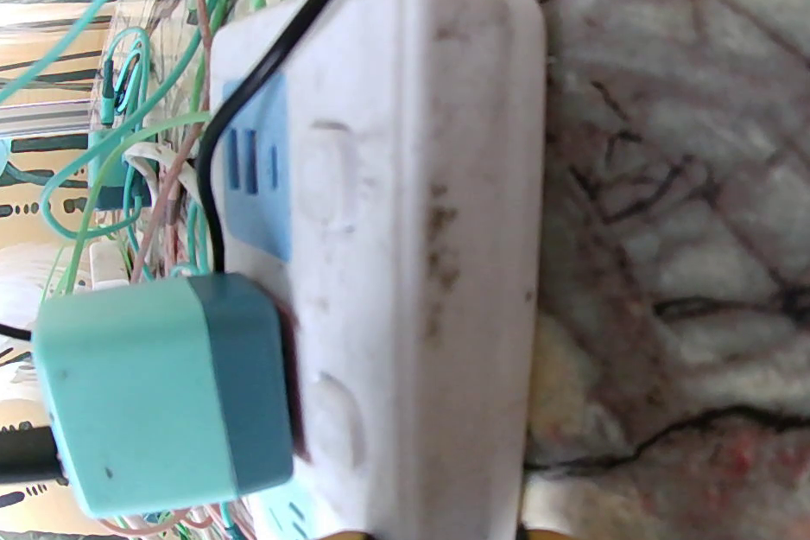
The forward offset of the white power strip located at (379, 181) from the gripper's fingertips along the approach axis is 1.1 cm.
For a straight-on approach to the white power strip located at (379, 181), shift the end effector 1.2 cm left and 5.5 cm up.
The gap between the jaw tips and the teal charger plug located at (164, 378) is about 5.5 cm.
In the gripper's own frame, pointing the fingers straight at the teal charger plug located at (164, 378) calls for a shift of 5.0 cm left and 2.3 cm up.
